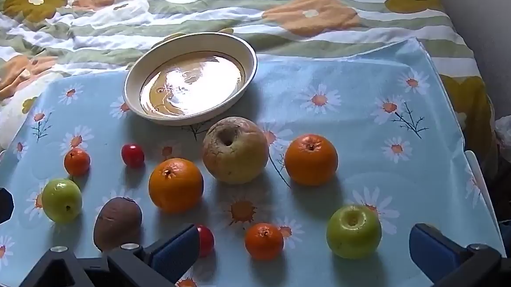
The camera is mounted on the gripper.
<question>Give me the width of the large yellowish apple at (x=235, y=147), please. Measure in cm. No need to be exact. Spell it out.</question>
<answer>seven centimetres</answer>
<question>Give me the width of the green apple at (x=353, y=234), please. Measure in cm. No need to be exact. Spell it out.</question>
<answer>five centimetres</answer>
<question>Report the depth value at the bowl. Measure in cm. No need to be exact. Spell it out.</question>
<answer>forty-seven centimetres</answer>
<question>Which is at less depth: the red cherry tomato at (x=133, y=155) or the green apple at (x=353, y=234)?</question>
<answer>the green apple</answer>
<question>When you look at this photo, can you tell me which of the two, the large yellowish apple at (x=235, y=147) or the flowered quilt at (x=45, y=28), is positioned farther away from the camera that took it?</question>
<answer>the flowered quilt</answer>
